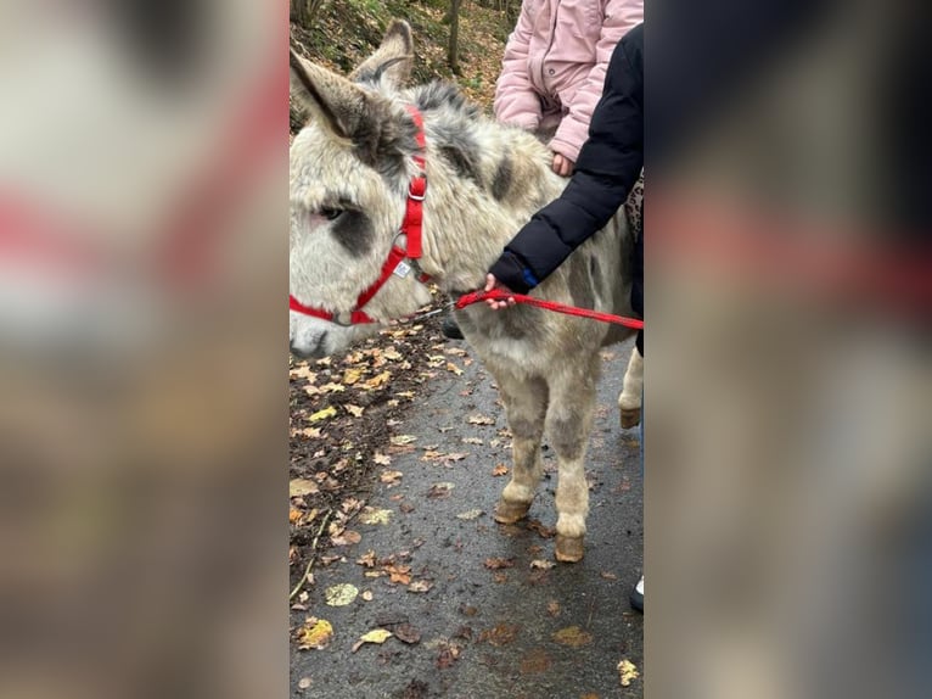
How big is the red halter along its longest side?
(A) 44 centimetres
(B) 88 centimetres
A
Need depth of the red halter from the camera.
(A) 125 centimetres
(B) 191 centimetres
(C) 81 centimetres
B
